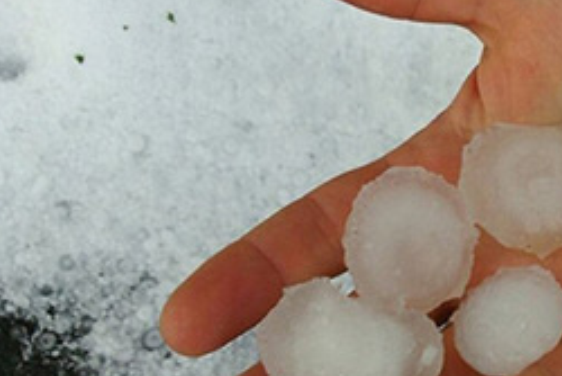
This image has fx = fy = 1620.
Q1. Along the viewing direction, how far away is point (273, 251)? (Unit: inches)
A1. 18.2 inches

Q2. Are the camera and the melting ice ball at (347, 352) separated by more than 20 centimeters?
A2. yes

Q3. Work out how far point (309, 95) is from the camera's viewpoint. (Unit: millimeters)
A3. 671 millimeters

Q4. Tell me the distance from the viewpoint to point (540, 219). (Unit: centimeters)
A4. 46.7 centimeters

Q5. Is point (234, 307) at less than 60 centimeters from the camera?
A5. yes

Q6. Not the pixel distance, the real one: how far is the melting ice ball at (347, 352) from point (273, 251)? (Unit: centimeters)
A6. 3.6 centimeters

